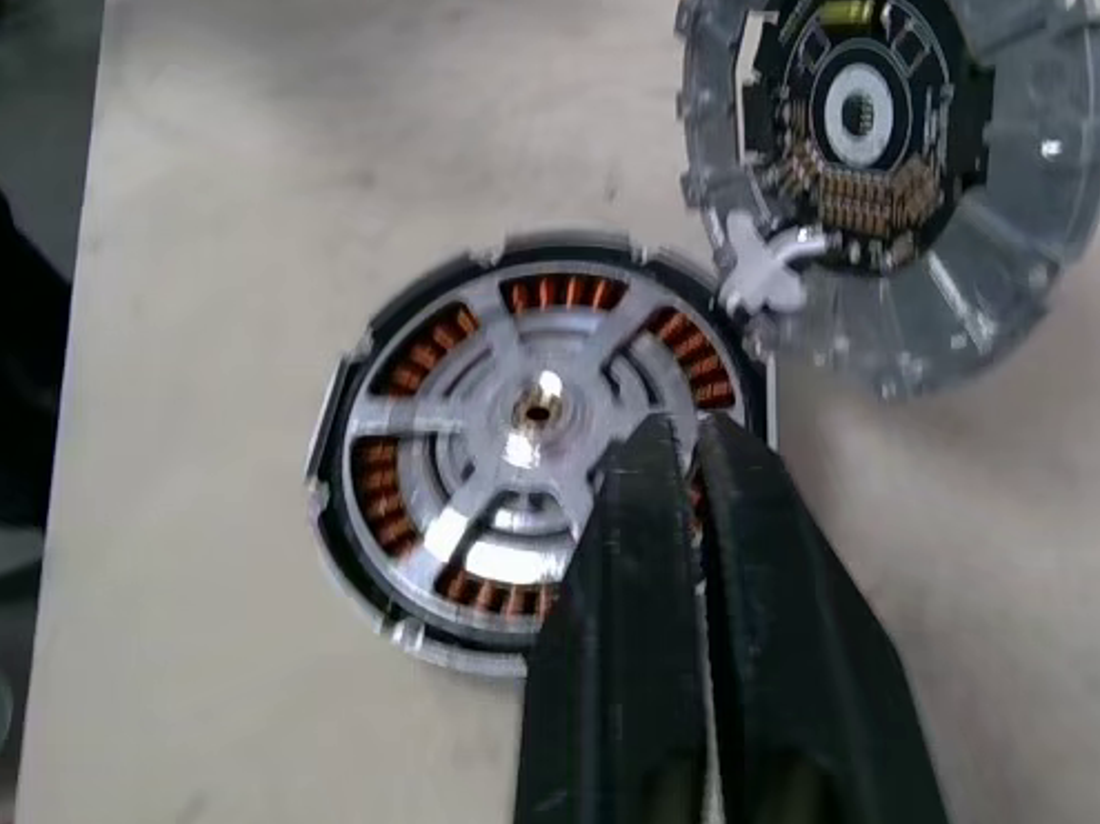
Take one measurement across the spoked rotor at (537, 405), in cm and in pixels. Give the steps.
Real size ≈ 8.8 cm
Opposite edges: (349, 589), (685, 262)
Apparent size = √((685 − 349)² + (589 − 262)²) = 469 px
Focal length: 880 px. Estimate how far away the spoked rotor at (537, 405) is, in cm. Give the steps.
Depth = focal length × real size ÷ apparent size = 880 × 8.8 ÷ 469 = 16.5 cm
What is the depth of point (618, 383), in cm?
16.3
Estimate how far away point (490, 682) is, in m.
0.16
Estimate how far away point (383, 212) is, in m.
0.23
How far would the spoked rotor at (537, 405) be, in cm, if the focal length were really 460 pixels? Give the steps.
Depth = focal length × real size ÷ apparent size = 460 × 8.8 ÷ 469 = 8.6 cm
